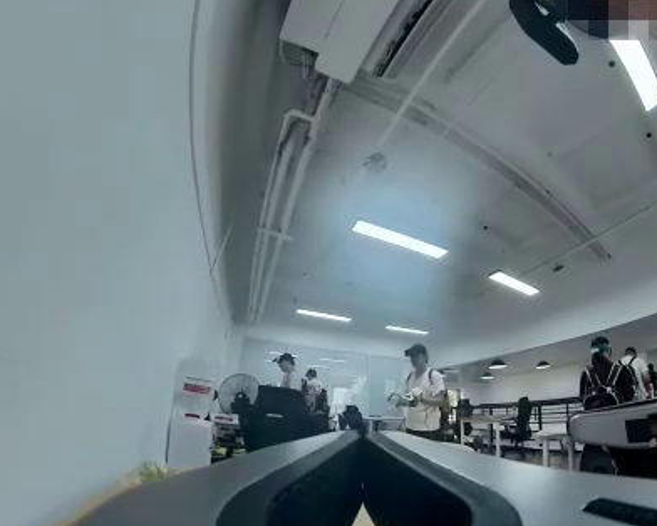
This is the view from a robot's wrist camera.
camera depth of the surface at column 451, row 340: 550.5 cm
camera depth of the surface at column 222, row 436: 238.8 cm
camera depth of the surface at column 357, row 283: 554.0 cm
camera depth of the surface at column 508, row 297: 470.0 cm
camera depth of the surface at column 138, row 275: 95.0 cm
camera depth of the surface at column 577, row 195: 237.7 cm
